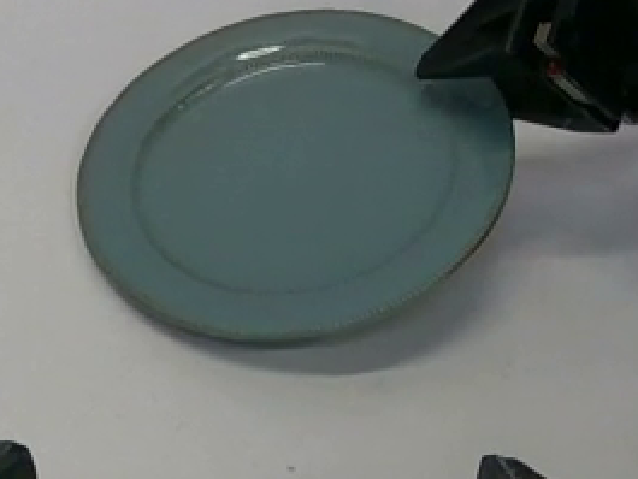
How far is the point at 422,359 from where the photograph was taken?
1.465 ft

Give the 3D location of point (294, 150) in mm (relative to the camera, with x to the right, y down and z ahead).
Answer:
(-13, -46, 521)

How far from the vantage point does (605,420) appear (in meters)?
0.44

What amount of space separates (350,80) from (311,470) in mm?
238

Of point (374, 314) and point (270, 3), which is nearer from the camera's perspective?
point (374, 314)

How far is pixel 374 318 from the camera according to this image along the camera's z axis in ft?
1.42

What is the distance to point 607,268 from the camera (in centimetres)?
51.1

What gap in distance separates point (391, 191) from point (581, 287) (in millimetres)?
112

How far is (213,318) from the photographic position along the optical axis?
16.71 inches

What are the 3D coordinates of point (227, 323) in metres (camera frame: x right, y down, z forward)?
(-0.041, 0.038, 0.423)

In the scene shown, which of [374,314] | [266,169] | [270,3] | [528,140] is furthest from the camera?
[270,3]

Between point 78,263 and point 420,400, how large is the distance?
176 mm

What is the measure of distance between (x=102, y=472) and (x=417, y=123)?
9.69 inches

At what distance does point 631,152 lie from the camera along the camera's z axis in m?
0.58

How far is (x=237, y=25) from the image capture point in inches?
22.05

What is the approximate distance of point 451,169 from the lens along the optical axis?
1.581 ft

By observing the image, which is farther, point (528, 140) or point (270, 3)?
point (270, 3)

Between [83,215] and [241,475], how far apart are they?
0.15 metres

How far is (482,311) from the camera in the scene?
475 millimetres

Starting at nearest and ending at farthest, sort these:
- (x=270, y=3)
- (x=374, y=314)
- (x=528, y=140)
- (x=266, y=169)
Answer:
(x=374, y=314)
(x=266, y=169)
(x=528, y=140)
(x=270, y=3)

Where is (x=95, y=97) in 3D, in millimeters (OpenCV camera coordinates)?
(-126, -78, 542)

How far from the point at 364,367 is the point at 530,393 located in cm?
8.0
